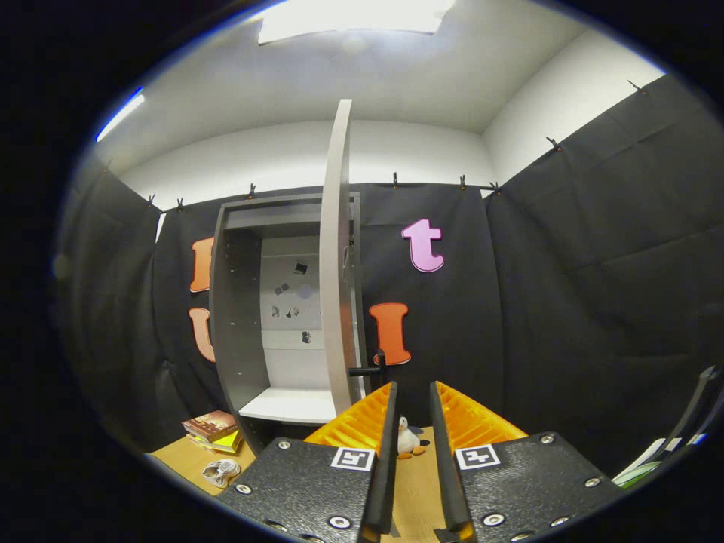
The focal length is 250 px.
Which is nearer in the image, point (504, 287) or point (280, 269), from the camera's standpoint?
point (280, 269)

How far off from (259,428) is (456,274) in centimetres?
101.1

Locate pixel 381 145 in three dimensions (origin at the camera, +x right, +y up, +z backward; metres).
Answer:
(0.097, 1.077, -1.619)

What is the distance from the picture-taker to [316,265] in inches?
33.31

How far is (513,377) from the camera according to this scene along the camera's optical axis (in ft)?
2.693

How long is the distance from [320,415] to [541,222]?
3.644 feet

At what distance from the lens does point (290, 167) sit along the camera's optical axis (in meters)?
1.495

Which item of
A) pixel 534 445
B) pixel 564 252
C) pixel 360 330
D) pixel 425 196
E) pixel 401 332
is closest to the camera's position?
pixel 534 445

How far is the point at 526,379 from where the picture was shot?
77.1 cm

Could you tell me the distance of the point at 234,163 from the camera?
1519 mm

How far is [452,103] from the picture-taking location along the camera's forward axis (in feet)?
4.559

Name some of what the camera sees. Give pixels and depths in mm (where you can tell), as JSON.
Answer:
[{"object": "small penguin toy", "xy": [408, 439], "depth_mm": 606}, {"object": "small light shoe", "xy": [221, 472]}, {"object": "grey shoe cabinet", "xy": [242, 317], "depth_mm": 663}, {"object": "dark handle", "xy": [370, 371]}, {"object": "pale shelf", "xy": [291, 405], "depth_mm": 578}]

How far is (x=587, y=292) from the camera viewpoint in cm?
56.5

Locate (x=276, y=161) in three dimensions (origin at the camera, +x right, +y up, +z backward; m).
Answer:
(-0.644, 0.878, -1.515)

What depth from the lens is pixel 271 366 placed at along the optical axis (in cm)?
75.4

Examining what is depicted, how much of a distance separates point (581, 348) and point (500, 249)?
64.0 centimetres

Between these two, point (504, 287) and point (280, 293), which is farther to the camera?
point (504, 287)

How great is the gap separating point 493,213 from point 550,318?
2.172 ft
